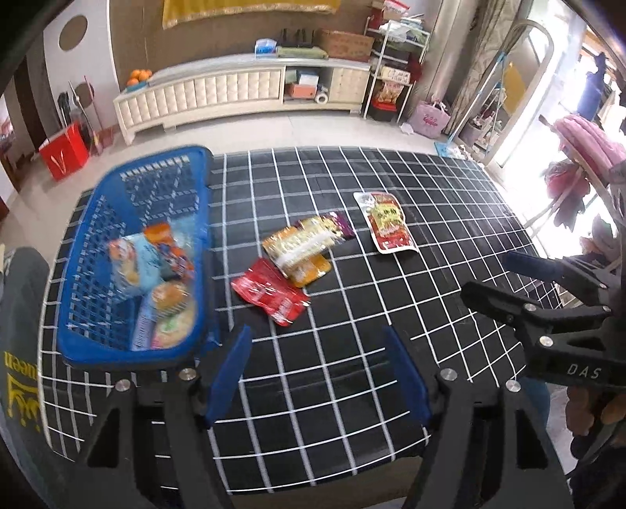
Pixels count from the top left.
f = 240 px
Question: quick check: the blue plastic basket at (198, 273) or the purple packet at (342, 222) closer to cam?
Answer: I'd say the blue plastic basket.

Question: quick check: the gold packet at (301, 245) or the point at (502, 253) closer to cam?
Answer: I'd say the gold packet at (301, 245).

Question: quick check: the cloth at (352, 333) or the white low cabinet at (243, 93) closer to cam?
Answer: I'd say the cloth.

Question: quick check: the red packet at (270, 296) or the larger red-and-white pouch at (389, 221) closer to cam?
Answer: I'd say the red packet.

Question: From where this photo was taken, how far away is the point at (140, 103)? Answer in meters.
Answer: 0.917 m.

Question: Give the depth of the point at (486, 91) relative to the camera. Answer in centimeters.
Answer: That's 121.9 cm.

